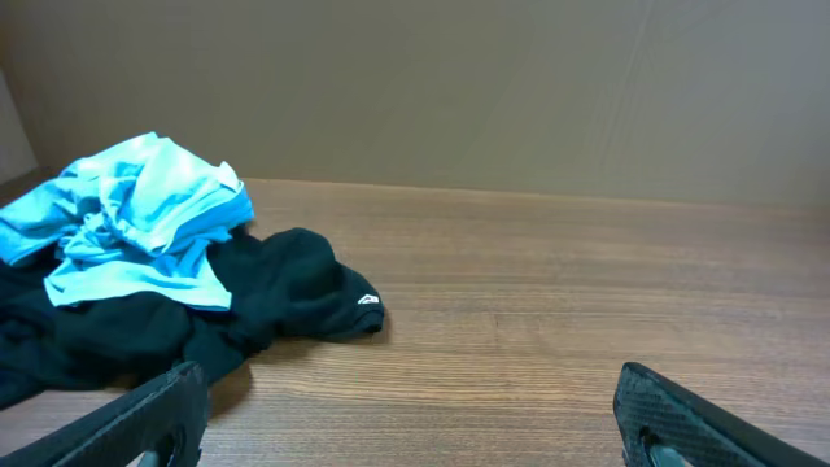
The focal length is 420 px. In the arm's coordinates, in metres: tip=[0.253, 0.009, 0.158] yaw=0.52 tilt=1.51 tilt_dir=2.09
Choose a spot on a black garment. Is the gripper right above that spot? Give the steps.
Black garment: pixel (136, 332)
Where the gripper would land: below the picture
Error right in the picture ≈ -0.176 m
Error up in the picture ≈ 0.140 m
Picture right, in the arm's axes = (cos(yaw), sin(yaw)) = (cos(0.52), sin(0.52)) = (0.868, 0.497)
Picture up, in the arm's axes = (-sin(yaw), cos(yaw)) = (-0.497, 0.868)
Move = error right × picture right + error up × picture up = -0.176 × (0.868, 0.497) + 0.140 × (-0.497, 0.868) = (-0.222, 0.034) m
Goal = tip + move = (0.253, 0.009) + (-0.222, 0.034) = (0.031, 0.043) m
Distance to move = √((-0.222)² + 0.034²) = 0.225 m
Lined up (within 0.02 m)? 0.225 ≥ 0.02, so no
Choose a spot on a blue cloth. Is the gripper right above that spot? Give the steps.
Blue cloth: pixel (139, 205)
Where the gripper would land: below the picture
Error right in the picture ≈ -0.219 m
Error up in the picture ≈ 0.239 m
Picture right, in the arm's axes = (cos(yaw), sin(yaw)) = (cos(0.52), sin(0.52)) = (0.868, 0.497)
Picture up, in the arm's axes = (-sin(yaw), cos(yaw)) = (-0.497, 0.868)
Move = error right × picture right + error up × picture up = -0.219 × (0.868, 0.497) + 0.239 × (-0.497, 0.868) = (-0.309, 0.099) m
Goal = tip + move = (0.253, 0.009) + (-0.309, 0.099) = (-0.056, 0.108) m
Distance to move = √((-0.309)² + 0.099²) = 0.324 m
Lined up (within 0.02 m)? 0.324 ≥ 0.02, so no
